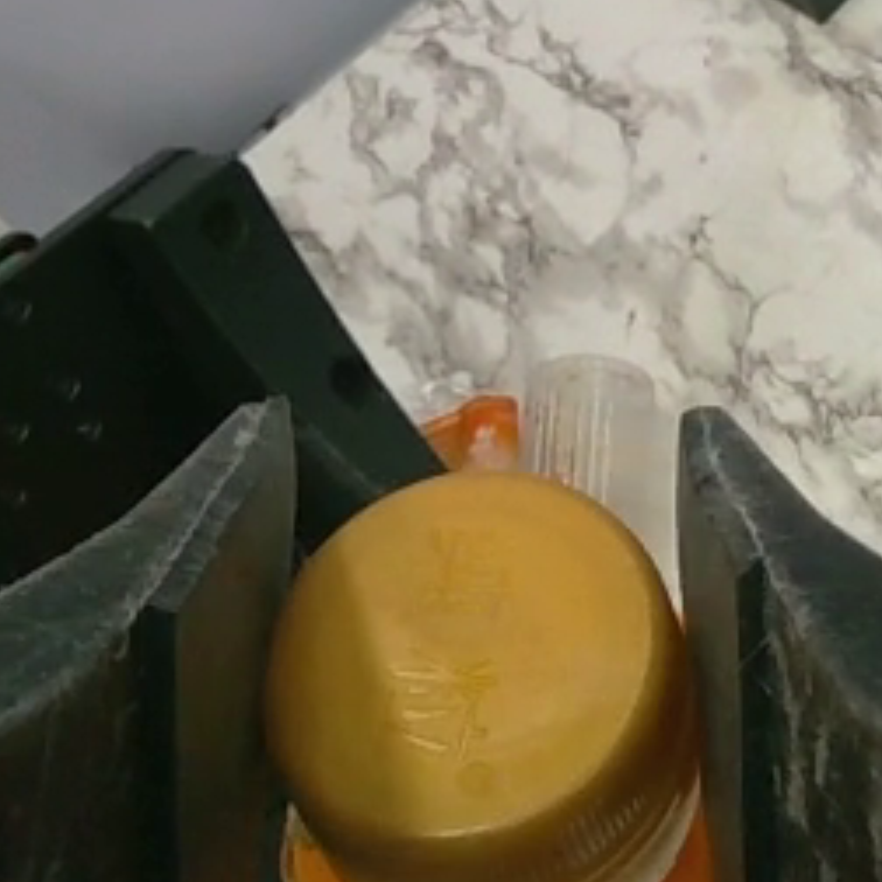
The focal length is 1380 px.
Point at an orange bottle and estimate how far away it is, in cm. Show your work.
Location: (481, 684)
Edge pixels: (296, 810), (696, 769)
Size in pixels = √((696 - 296)² + (810 - 769)²) = 402 px
Actual size ≈ 3.5 cm
Distance = focal length × actual size / size in pixels = 1380 × 3.5 / 402 = 12.0 cm
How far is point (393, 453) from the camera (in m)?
0.215
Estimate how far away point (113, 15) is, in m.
0.733
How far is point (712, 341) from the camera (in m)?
0.576
